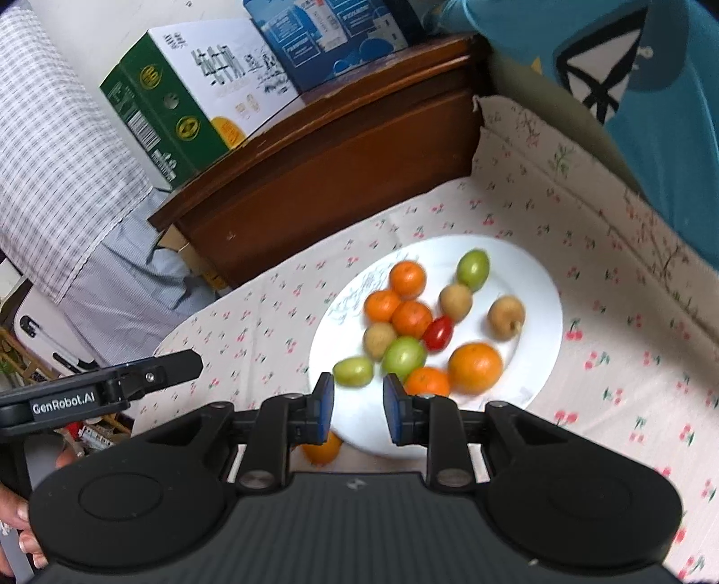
Operator: Is the cherry tomato near (438, 333) nearer to the camera than the point at (233, 389), or the other way round?
Robot: The cherry tomato near (438, 333), it seems.
Operator: Give the depth of the point at (499, 117) relative to the camera. Report lengths in inches. No need to be exact.
Robot: Close to 11 inches.
Operator: Quick one: the point at (328, 32) nearer the lens than the white plate near (539, 292)?
Robot: No
Operator: How far is the point at (630, 219) from me, looking through this camera? Report lengths in inches. No need to be exact.
Robot: 6 inches or so.
Operator: How far into the scene is the point at (255, 288), counting from the camera? Report lengths in inches. No need to be exact.
Robot: 17 inches, roughly.
Operator: How much distance separates the camera from the point at (269, 249)? Report lengths in inches. No need to be exact.
Robot: It's 18 inches away.
Operator: Depth reading at the point at (265, 249)? Report lengths in inches. No need to be exact.
Robot: It's roughly 18 inches from the lens.
